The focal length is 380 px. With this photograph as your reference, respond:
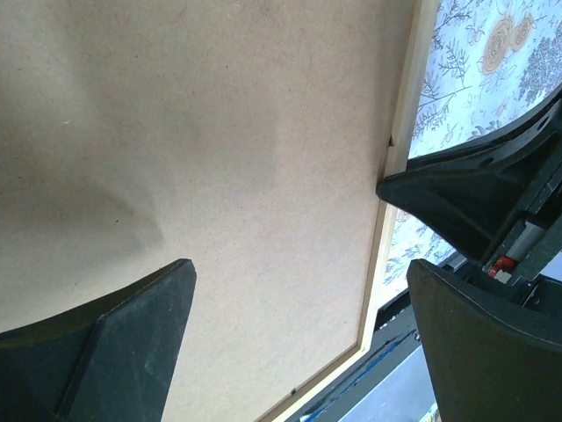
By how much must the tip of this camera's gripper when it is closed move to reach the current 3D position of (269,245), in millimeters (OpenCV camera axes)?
(-15, -1, 58)

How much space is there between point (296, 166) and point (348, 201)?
5.6 centimetres

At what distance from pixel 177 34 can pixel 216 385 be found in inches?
7.77

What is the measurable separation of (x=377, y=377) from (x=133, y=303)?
1.390ft

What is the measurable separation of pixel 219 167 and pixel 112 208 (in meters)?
0.04

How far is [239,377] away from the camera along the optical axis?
0.810ft

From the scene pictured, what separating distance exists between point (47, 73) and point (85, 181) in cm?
3.6

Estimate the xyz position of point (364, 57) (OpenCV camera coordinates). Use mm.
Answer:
(42, -76, 186)

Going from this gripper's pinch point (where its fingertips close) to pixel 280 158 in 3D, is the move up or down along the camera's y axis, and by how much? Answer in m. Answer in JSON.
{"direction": "up", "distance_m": 0.045}

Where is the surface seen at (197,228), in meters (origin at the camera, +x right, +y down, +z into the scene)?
(-0.037, 0.008, 0.172)

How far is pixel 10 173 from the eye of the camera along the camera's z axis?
123 mm

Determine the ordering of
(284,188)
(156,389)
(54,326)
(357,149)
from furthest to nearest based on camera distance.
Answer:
1. (357,149)
2. (284,188)
3. (156,389)
4. (54,326)

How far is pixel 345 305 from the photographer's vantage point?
0.962 ft

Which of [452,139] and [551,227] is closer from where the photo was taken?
[551,227]

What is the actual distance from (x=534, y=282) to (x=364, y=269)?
321 millimetres

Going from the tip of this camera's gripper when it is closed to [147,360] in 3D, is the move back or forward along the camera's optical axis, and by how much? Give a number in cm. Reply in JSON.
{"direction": "back", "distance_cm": 4.3}

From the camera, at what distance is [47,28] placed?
112 mm

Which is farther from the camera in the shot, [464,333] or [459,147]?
[459,147]

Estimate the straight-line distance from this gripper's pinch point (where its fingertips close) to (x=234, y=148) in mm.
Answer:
57

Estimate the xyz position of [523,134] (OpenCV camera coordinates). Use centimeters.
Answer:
(11.5, -3.6, 17.0)

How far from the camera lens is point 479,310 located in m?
0.09

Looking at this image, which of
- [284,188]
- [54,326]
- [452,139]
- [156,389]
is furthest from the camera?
[452,139]

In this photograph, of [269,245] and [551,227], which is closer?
[551,227]

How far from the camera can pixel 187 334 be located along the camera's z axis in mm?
198

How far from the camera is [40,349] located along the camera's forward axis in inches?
2.55

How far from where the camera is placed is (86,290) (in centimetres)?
15.3

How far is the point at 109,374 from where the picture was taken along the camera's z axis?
86 millimetres
